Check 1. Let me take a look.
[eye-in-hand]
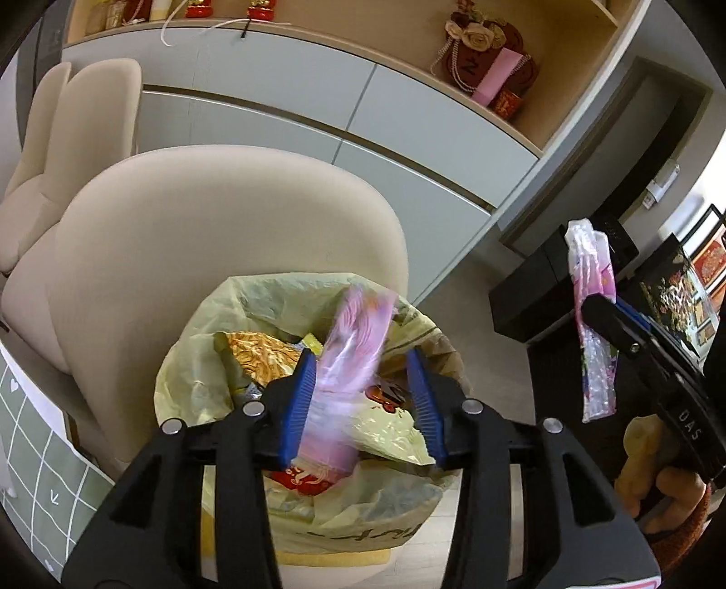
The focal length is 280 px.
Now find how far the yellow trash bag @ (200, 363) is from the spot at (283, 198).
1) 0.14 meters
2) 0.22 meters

1)

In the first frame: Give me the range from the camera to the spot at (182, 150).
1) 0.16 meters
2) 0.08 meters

1)

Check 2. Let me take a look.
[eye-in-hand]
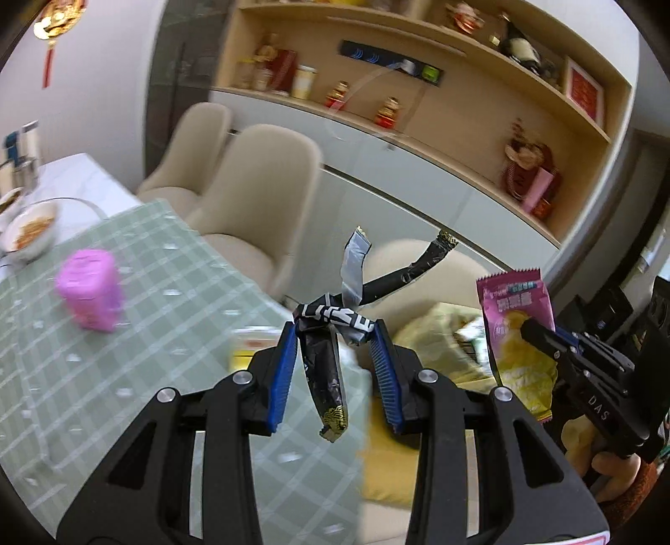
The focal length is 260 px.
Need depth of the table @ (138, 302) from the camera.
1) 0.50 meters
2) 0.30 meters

2)

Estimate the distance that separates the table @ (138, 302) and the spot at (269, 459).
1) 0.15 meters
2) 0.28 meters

2)

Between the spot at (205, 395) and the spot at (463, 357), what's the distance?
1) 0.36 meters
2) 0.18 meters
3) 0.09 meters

1)

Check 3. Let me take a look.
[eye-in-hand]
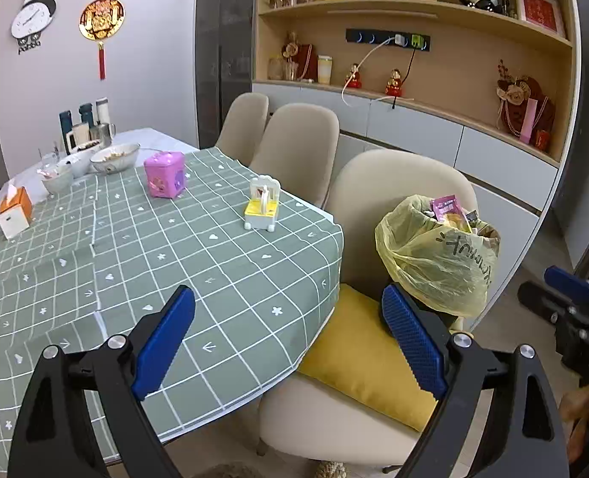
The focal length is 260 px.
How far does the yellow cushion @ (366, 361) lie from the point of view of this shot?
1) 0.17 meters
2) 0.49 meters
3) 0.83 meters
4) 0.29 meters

2)

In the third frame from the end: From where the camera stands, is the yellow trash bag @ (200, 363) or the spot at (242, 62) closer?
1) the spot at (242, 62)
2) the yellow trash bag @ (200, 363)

2)

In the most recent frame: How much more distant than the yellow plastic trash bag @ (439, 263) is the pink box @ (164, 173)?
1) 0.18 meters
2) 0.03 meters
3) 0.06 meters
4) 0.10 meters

4)

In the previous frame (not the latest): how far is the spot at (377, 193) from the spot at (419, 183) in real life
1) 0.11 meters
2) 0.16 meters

2)

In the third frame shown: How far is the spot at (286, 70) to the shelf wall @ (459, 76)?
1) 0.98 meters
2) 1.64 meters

1)

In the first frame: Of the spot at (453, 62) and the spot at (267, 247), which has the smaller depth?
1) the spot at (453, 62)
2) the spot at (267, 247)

2)

